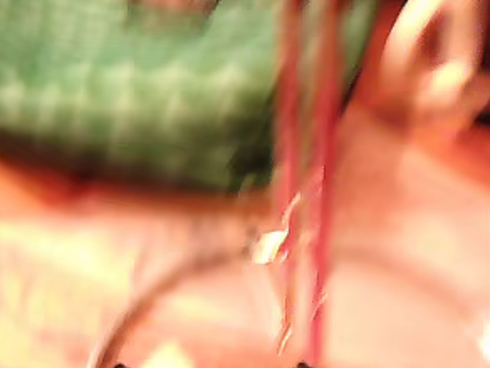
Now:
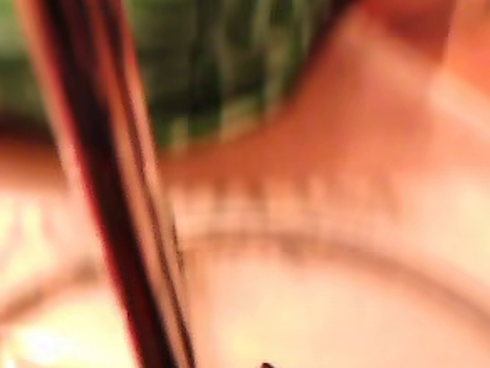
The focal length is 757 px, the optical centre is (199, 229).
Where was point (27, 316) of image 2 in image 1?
[170, 289]
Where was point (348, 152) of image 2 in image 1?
[356, 196]
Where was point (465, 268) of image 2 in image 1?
[431, 264]
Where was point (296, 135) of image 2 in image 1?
[321, 185]
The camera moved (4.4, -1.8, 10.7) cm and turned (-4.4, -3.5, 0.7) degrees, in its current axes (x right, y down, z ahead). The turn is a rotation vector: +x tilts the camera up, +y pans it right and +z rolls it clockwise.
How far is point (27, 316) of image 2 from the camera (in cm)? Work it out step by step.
Match in image 1: (170, 289)
Lens distortion: small
Without the rotation = (170, 289) rotated by (4.4, 3.5, -0.7) degrees = (217, 231)
Disparity in x = 217 - 27 = 190 px
Pixels from centre = 217 - 199 = 18 px
Depth = (focal length × move right - pixels from centre × move ahead) / disparity = (757 × 4.4 - 18 × 10.7) / 190 = (3330.8 - 192.6) / 190 = 3138.2 / 190 = 16.5 cm
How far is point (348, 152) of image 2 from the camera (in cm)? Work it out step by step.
Match in image 1: (356, 196)
Lens distortion: small
Without the rotation = (356, 196) rotated by (4.4, 3.5, -0.7) degrees = (405, 134)
Disparity in x = 405 - 348 = 57 px
Pixels from centre = 405 - 199 = 206 px
Depth = (focal length × move right - pixels from centre × move ahead) / disparity = (757 × 4.4 - 206 × 10.7) / 57 = (3330.8 - 2204.2) / 57 = 1126.6 / 57 = 19.8 cm
